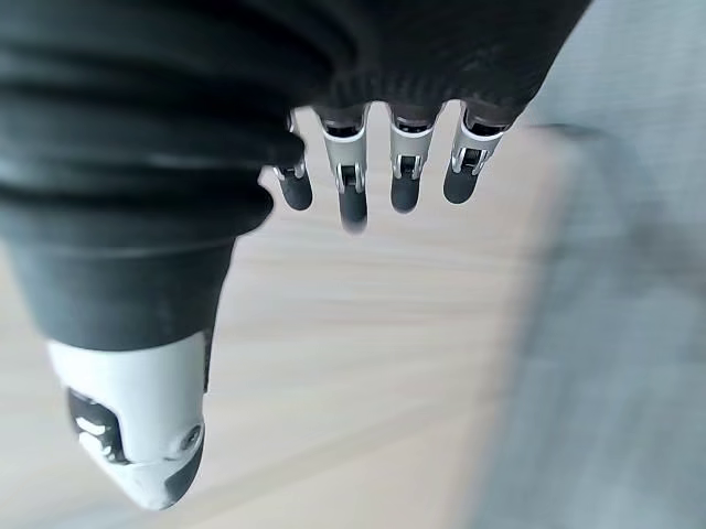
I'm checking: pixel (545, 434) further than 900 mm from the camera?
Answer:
no
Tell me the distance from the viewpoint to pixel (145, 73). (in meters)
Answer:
0.039 m
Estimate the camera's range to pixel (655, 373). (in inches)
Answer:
20.2 in
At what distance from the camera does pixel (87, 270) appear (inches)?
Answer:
1.8 in
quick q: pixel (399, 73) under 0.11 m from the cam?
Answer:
yes
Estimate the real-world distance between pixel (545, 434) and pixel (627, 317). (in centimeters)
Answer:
24.9 cm
